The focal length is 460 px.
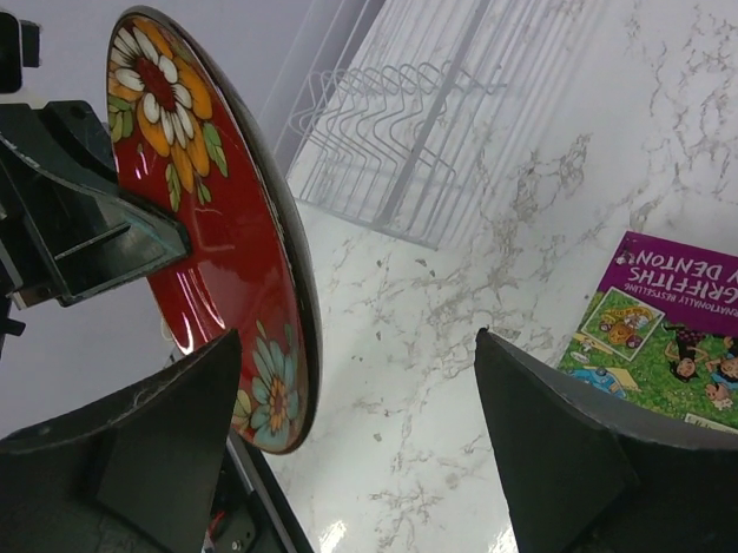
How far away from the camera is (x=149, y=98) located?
170 mm

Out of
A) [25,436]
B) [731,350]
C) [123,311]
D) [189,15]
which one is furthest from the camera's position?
[123,311]

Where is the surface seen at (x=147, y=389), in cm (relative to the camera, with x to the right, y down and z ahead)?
(-4.6, 2.4, 9.5)

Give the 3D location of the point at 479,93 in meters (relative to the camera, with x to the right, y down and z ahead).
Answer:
(0.122, -0.202, 0.509)

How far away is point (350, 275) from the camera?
1.847 feet

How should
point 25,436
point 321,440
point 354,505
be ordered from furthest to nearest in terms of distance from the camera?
point 321,440, point 354,505, point 25,436

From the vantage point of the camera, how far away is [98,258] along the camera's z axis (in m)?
0.229

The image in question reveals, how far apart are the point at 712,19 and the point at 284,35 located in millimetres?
546

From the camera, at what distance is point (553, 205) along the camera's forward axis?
40.6cm

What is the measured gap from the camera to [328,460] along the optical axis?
0.494 metres

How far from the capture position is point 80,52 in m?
0.573

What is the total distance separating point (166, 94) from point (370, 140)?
47.8 cm

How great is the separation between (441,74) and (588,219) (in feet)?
0.920

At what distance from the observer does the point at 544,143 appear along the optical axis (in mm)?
433

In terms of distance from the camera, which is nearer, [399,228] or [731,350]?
[731,350]

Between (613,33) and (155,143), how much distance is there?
0.420 metres

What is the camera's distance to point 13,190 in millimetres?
217

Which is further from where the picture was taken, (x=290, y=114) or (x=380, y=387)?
(x=290, y=114)

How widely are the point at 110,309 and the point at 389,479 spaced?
0.551 meters

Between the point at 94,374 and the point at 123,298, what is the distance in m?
0.147

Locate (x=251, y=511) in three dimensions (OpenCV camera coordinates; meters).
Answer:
(-0.140, 0.280, 0.543)

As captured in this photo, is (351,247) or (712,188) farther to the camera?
(351,247)

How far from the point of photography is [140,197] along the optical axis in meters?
0.212
